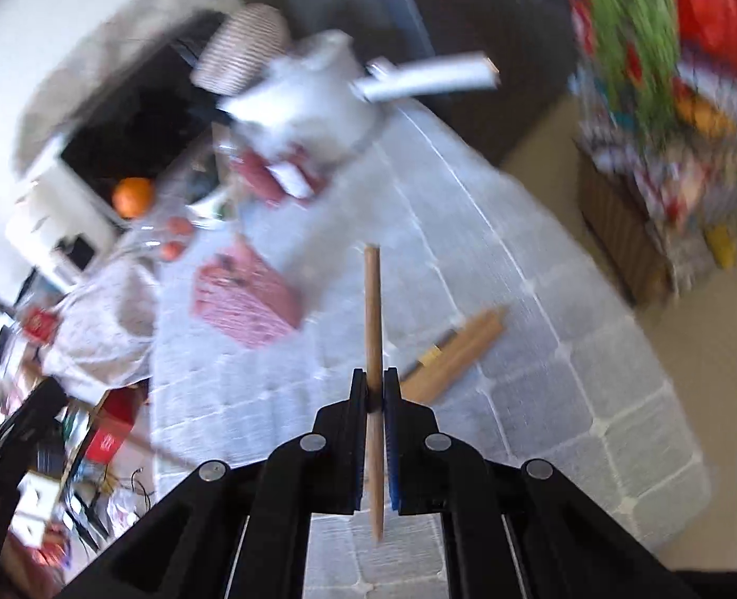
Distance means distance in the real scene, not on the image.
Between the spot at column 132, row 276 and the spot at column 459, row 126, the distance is 803 millimeters.
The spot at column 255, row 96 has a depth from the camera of 375 millimeters.
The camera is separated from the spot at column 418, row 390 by 268 millimeters.
